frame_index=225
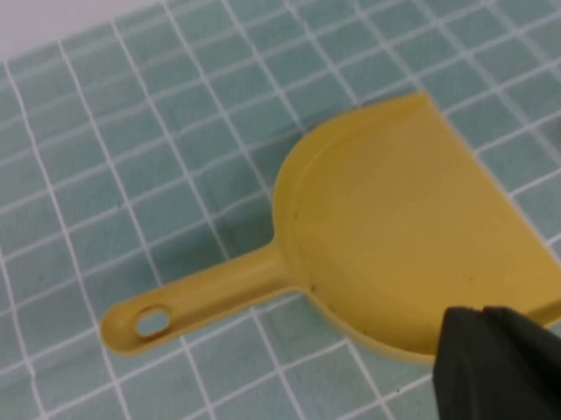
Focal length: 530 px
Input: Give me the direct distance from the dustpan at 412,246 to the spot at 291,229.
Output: 8 cm.
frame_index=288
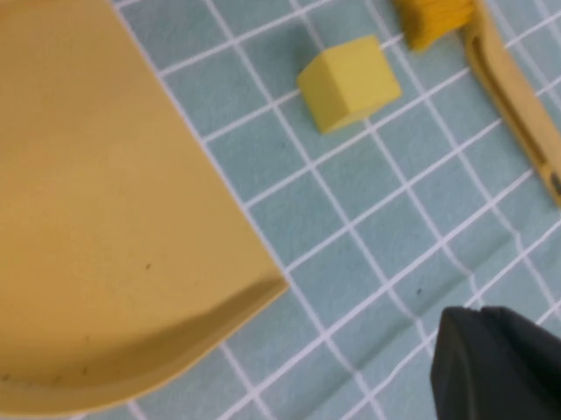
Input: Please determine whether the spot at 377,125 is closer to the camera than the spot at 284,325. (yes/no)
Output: No.
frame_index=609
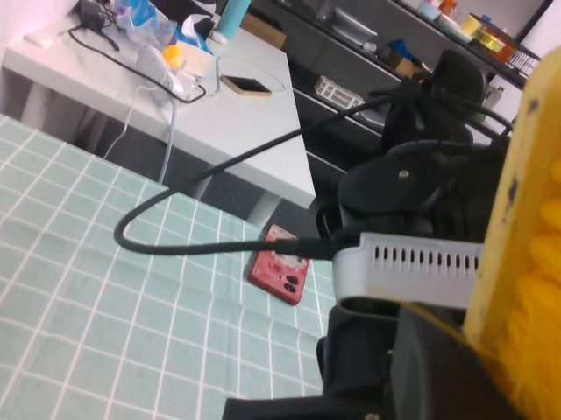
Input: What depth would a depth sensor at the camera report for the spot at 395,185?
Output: 30 cm.
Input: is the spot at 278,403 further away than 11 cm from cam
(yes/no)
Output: Yes.
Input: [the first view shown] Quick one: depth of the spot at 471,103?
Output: 40 cm.
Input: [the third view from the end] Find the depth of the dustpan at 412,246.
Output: 36 cm.
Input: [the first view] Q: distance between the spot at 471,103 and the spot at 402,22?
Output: 10 cm.
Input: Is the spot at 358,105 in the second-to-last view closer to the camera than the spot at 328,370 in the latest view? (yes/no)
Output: No.
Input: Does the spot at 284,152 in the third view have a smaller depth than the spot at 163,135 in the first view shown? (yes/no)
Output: No.
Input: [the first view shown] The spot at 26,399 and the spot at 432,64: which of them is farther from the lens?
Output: The spot at 432,64.
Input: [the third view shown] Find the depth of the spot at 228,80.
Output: 131 cm.
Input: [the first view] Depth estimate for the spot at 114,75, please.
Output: 44 cm.
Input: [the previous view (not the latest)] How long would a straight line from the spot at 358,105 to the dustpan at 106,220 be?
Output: 14 cm.
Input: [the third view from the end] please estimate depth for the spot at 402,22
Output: 44 cm.
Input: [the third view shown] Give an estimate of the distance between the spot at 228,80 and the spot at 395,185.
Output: 109 cm.
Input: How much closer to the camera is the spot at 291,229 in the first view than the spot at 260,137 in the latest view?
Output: 76 cm.
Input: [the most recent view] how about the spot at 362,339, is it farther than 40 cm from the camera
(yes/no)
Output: No.
